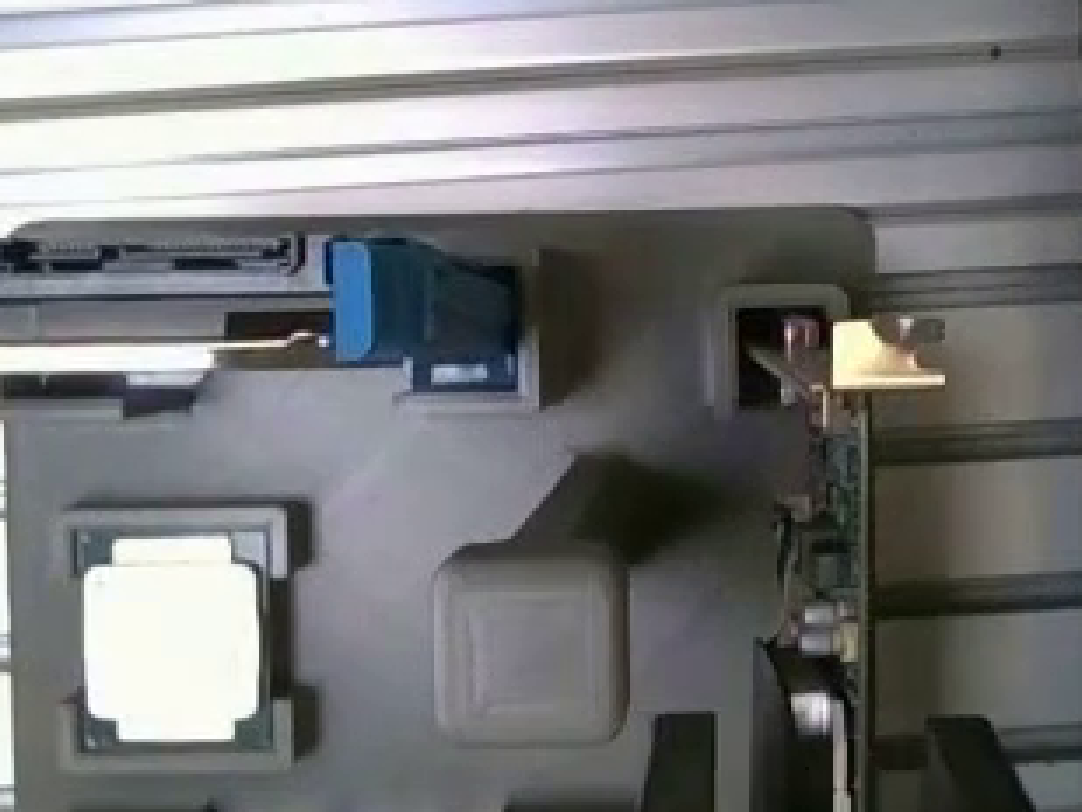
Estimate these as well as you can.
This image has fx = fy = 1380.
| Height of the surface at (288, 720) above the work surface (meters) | 0.021 |
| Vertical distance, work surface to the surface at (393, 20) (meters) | 0.000 |
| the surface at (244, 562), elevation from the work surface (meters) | 0.021 |
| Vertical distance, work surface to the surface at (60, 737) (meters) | 0.023 |
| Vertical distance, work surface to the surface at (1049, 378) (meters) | 0.000 |
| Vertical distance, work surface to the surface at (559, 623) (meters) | 0.145 |
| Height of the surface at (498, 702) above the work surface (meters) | 0.145 |
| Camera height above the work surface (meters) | 0.350 |
